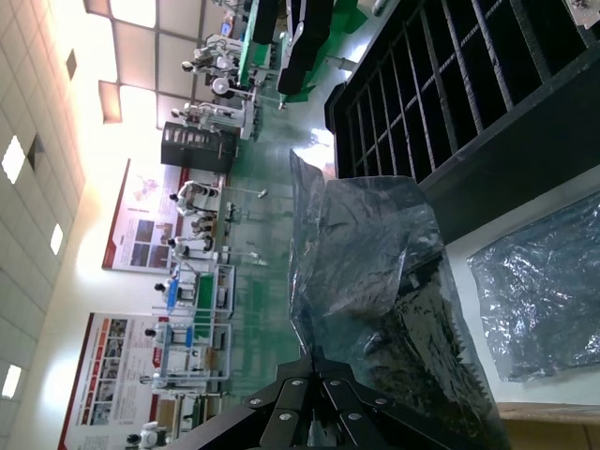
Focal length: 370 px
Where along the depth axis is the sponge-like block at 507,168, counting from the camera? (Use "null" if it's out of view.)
null
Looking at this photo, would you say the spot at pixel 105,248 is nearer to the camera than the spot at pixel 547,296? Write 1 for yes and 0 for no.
0
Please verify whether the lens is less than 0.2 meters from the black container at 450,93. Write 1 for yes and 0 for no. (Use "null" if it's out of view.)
0
